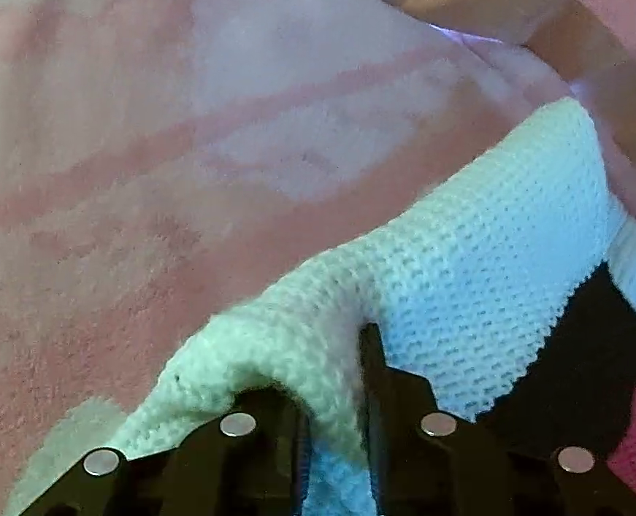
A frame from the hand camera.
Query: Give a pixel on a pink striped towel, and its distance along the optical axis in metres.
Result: (x=60, y=126), 0.124 m
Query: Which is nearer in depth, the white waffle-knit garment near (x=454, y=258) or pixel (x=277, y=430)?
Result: Pixel (x=277, y=430).
